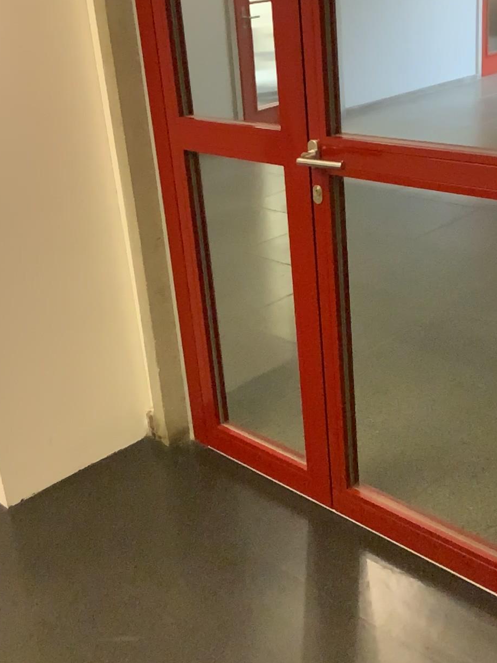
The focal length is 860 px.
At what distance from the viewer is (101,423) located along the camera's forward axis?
2.85 m

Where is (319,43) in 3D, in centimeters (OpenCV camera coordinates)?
(16, -66, 194)

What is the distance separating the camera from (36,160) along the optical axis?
8.01 feet

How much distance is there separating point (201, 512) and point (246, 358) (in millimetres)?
884

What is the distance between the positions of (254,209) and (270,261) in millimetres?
216

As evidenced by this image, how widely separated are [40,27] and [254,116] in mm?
701

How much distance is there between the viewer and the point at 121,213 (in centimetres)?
266

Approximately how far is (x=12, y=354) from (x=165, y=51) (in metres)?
0.98

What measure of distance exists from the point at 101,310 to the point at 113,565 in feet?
2.60

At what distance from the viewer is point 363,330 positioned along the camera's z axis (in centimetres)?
359

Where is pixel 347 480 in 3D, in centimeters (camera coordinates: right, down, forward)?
(30, 45, 259)

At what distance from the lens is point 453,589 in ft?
6.96

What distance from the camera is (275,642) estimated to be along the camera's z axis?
2.05 metres

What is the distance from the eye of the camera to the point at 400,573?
2.21m

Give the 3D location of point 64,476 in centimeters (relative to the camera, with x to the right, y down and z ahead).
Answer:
(-58, 45, 278)

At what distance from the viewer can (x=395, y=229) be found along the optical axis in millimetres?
4697

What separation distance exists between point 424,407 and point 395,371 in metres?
0.29

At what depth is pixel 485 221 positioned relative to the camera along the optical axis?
15.5 ft
